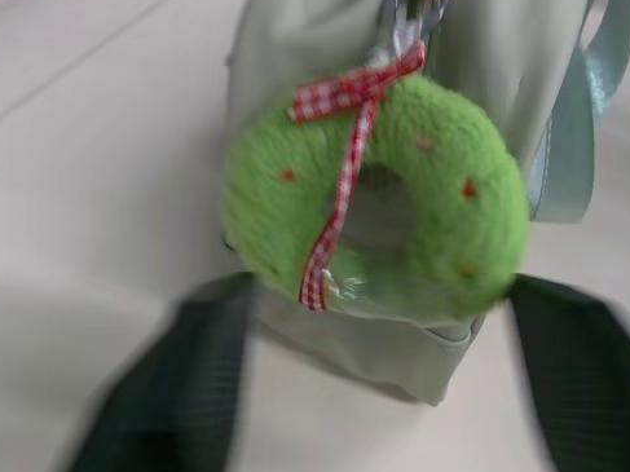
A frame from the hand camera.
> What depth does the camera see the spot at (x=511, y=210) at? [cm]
The spot at (x=511, y=210) sits about 9.6 centimetres away.
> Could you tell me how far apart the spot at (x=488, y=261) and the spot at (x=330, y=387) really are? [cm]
Around 12.4 centimetres.
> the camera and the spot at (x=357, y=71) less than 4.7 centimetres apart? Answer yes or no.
No.
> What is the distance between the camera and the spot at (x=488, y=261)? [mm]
Depth: 98 millimetres.
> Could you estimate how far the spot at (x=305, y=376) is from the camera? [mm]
The spot at (x=305, y=376) sits about 208 millimetres away.
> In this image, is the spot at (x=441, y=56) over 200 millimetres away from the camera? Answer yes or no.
No.
